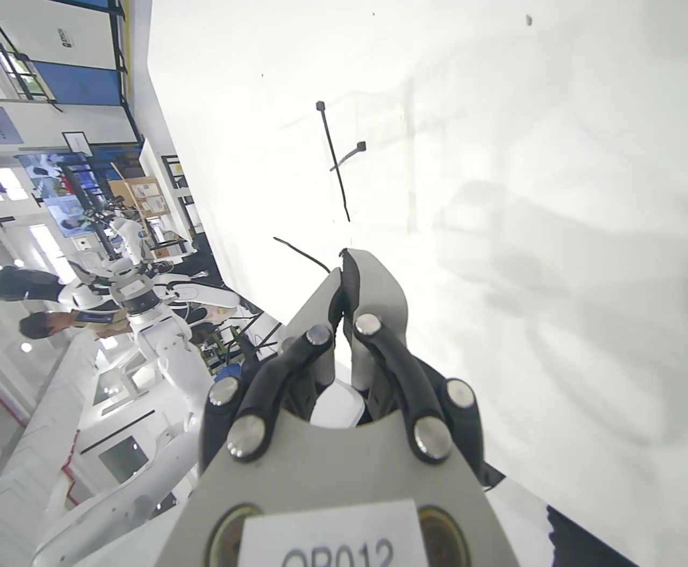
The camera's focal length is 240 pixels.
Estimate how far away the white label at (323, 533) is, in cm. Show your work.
Actual size ≈ 3.3 cm
Endpoints: (242, 533), (421, 533)
Size in the image = 421 - 242 = 179 px
Distance from the camera = focal length · actual size / size in the image = 240 · 3.3 / 179 = 4.4 cm
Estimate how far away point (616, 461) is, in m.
0.131
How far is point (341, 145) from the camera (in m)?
0.205
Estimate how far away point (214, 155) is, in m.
0.441
